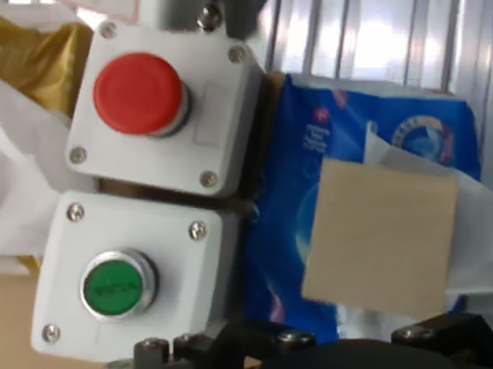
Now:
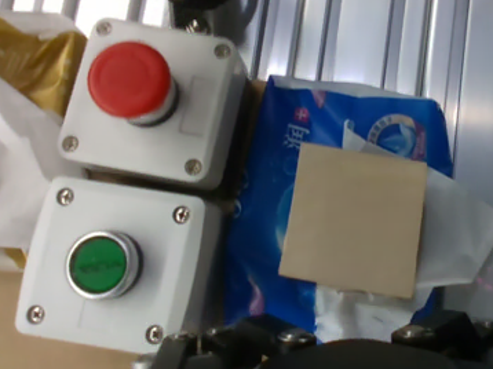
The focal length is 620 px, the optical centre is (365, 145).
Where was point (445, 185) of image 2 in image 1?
[474, 189]
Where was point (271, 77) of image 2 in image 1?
[289, 75]
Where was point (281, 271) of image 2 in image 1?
[304, 294]
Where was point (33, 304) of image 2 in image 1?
[48, 323]
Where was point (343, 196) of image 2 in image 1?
[368, 216]
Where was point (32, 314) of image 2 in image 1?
[47, 333]
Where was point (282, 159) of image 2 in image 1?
[302, 161]
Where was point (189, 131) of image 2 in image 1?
[203, 141]
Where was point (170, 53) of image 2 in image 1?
[180, 61]
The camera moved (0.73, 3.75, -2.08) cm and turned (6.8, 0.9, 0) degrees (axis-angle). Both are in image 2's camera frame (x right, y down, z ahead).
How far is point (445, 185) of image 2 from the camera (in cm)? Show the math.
Same point in image 1: (474, 189)
Lens distortion: small
Without the rotation = (474, 189) rotated by (-6.8, -0.9, 0) degrees = (466, 264)
Parallax in y = 264 - 185 = 79 px
Pixels from centre = 264 - 145 = 119 px
Depth = (focal length * move down - pixels from centre * move ahead) / parallax = (620 * 3.75 - 119 * (-2.08)) / 79 = (2325 - (-247.52)) / 79 = 2572.52 / 79 = 32.6 cm
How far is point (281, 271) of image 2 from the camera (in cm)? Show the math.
Same point in image 1: (304, 294)
Lens distortion: small
Without the rotation = (304, 294) rotated by (-6.8, -0.9, 0) degrees = (292, 375)
Parallax in y = 375 - 271 = 104 px
Pixels from centre = 375 - 145 = 230 px
Depth = (focal length * move down - pixels from centre * move ahead) / parallax = (620 * 3.75 - 230 * (-2.08)) / 104 = (2325 - (-478.4)) / 104 = 2803.4 / 104 = 27.0 cm
